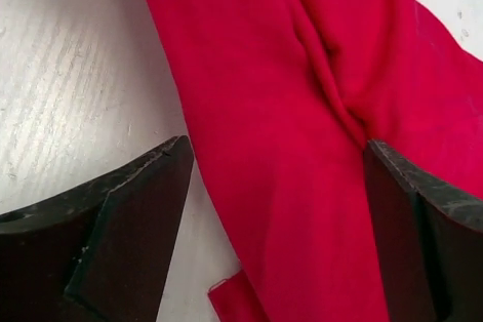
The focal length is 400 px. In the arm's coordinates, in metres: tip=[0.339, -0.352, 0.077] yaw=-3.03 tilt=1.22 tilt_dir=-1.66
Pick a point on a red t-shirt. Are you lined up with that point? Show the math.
Red t-shirt: pixel (277, 56)
Spot straight below the gripper: (237, 160)
Gap right in the image ≈ 0.015 m
Gap up in the image ≈ 0.050 m
Image right, in the arm's axes = (cos(yaw), sin(yaw)) = (cos(-3.03), sin(-3.03)) = (-0.994, -0.111)
Image up, in the arm's axes = (-sin(yaw), cos(yaw)) = (0.111, -0.994)
Move = gap right × image right + gap up × image up = 0.015 × (-0.994, -0.111) + 0.050 × (0.111, -0.994) = (-0.009, -0.051) m
Target = tip + move = (0.339, -0.352) + (-0.009, -0.051) = (0.330, -0.403) m
Length of the move = √((-0.009)² + (-0.051)²) = 0.052 m
Lined up (within 0.02 m)? 0.052 ≥ 0.02, so no
